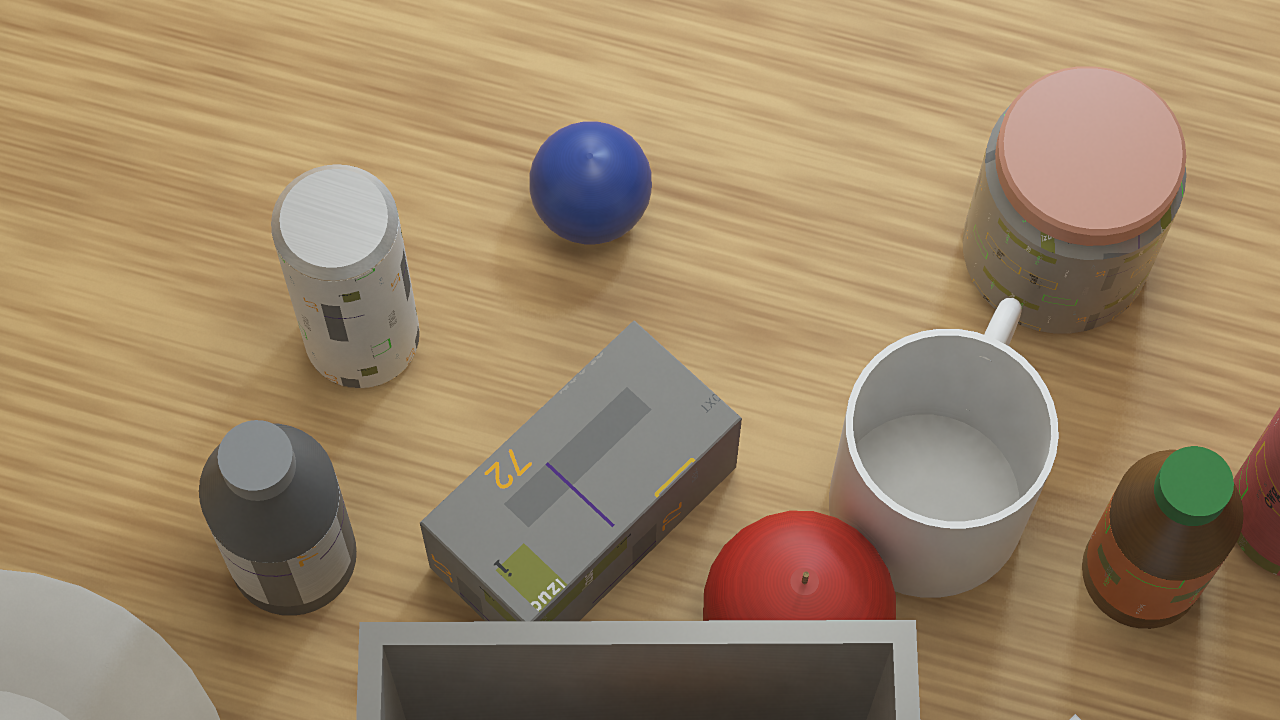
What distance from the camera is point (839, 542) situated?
1142 millimetres

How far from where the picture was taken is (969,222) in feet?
4.061

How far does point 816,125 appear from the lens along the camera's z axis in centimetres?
129.1

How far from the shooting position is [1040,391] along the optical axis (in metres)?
1.136

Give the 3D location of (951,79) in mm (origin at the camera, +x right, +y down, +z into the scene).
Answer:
(150, -135, 1301)

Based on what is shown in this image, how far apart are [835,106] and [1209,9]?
0.191 meters

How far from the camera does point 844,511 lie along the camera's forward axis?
1.178 m

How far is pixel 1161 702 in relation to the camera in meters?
1.189

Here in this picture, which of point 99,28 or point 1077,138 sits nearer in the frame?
point 1077,138

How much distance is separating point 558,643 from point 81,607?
1.002 ft

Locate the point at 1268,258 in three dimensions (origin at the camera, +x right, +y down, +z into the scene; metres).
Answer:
(0.294, -0.047, 1.267)

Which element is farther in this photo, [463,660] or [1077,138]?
[1077,138]

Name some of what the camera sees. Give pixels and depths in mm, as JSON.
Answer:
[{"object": "jar", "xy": [1075, 198], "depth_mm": 1156}, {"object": "box", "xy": [584, 486], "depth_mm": 1154}]

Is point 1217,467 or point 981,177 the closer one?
point 1217,467

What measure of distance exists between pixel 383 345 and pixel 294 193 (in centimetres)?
9.8

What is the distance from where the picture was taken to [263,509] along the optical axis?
110.1cm

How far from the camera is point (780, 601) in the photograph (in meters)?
1.127

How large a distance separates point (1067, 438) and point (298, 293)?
0.356 m
